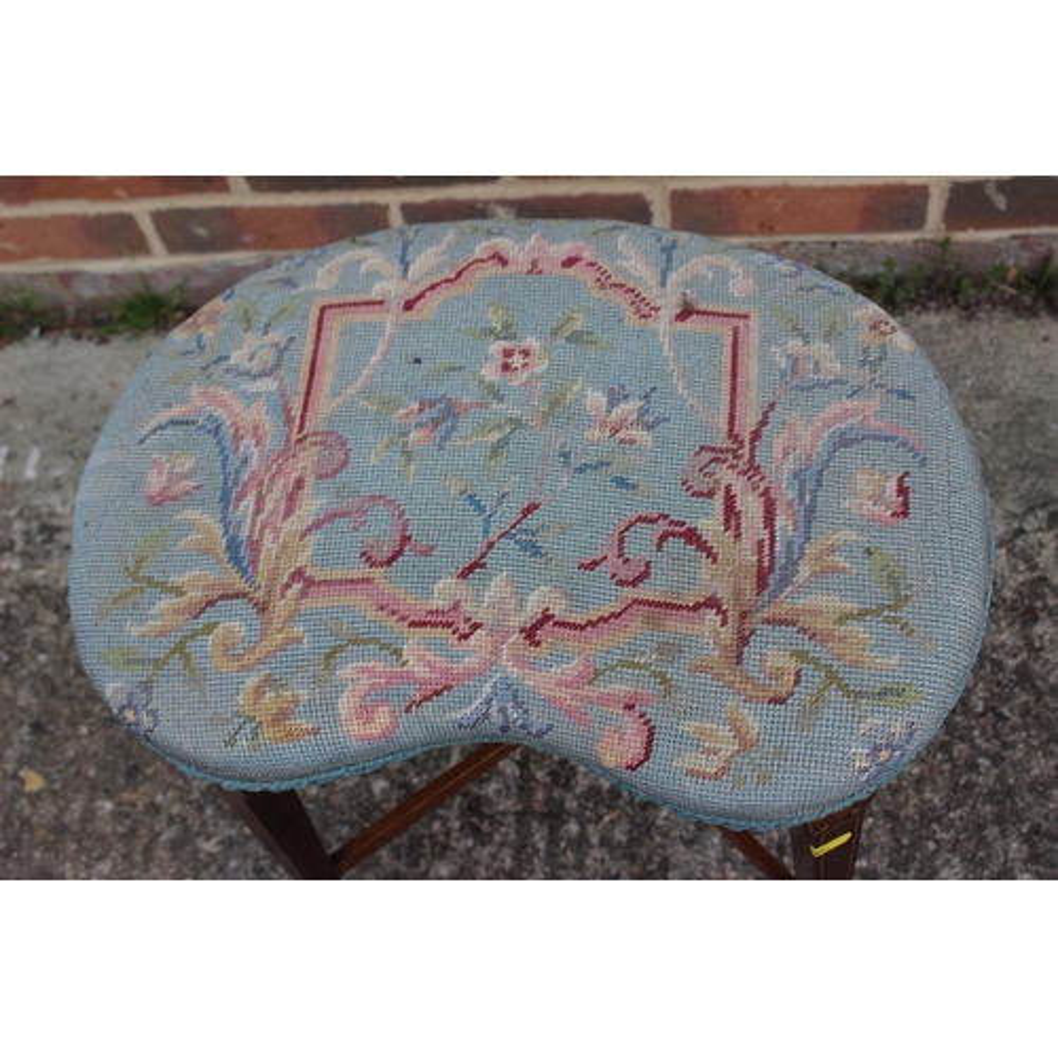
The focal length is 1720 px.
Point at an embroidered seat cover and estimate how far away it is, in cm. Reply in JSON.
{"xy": [540, 521], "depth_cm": 99.0}
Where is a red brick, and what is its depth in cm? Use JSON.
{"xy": [800, 210], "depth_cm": 145.2}
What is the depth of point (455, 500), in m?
0.999
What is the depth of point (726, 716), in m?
0.949
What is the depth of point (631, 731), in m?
0.952
